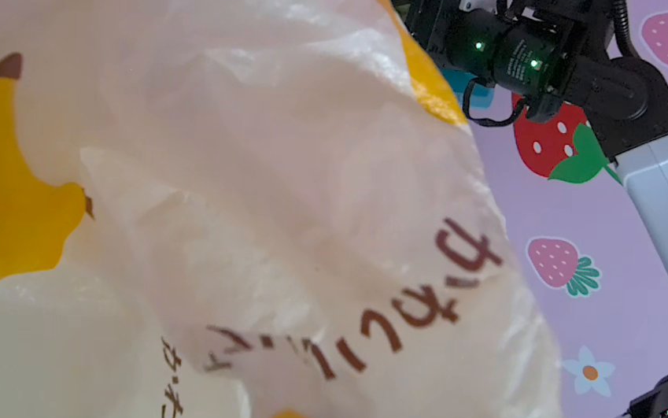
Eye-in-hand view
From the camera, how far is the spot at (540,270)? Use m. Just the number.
0.806
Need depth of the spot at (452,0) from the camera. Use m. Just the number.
0.495
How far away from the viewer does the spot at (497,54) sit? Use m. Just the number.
0.469
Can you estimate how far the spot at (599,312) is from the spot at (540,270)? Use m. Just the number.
0.087
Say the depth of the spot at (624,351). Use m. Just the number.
0.763
